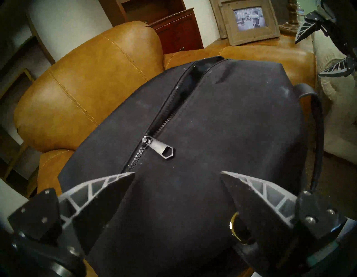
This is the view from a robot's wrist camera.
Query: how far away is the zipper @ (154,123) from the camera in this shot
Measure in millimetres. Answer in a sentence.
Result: The estimated depth of the zipper @ (154,123) from the camera is 147 mm.
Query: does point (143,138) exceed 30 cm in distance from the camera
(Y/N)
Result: N.
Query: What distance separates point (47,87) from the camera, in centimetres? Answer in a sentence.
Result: The estimated depth of point (47,87) from the camera is 42.3 cm.
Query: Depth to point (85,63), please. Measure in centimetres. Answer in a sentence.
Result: In camera coordinates, point (85,63) has a depth of 47.8 cm.
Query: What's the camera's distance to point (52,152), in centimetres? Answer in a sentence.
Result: The depth of point (52,152) is 48.3 cm.
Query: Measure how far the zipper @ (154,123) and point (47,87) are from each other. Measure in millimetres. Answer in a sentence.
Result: The 3D distance between the zipper @ (154,123) and point (47,87) comes to 577 mm.
